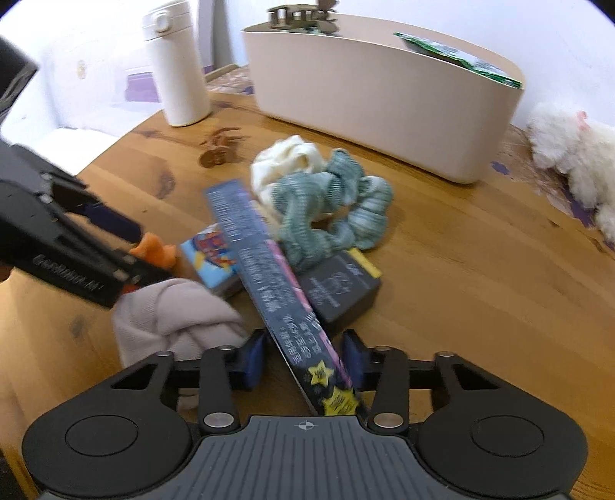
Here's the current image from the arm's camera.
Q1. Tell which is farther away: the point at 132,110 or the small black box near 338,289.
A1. point at 132,110

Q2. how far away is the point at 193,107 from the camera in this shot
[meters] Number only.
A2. 0.309

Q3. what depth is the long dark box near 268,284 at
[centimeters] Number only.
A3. 14.0

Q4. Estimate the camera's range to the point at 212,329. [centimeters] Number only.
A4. 13.5

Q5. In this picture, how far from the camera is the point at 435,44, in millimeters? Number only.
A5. 161

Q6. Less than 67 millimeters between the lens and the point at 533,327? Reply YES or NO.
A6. NO.

